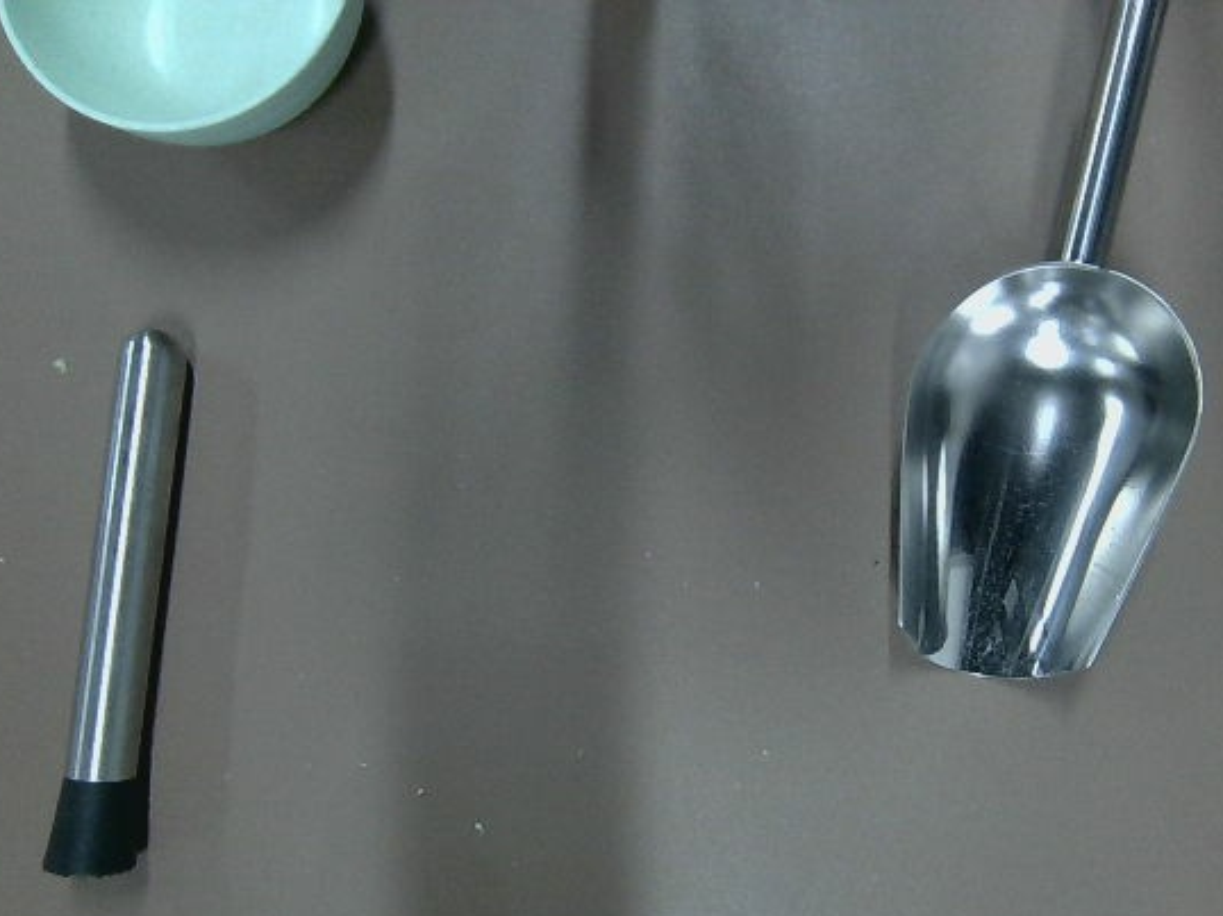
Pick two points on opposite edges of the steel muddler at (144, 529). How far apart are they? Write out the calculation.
Real size ≈ 20.4 cm
Opposite edges: (91, 876), (173, 341)
Apparent size = √((173 - 91)² + (876 - 341)²) = 541 px
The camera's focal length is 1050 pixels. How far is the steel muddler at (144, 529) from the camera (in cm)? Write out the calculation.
Depth = focal length · real size / apparent size = 1050 · 20.4 / 541 = 39.6 cm
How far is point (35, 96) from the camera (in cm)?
42.7
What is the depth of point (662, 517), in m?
0.40
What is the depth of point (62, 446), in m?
0.42
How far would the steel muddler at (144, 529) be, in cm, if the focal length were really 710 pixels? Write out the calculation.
Depth = focal length · real size / apparent size = 710 · 20.4 / 541 = 26.8 cm
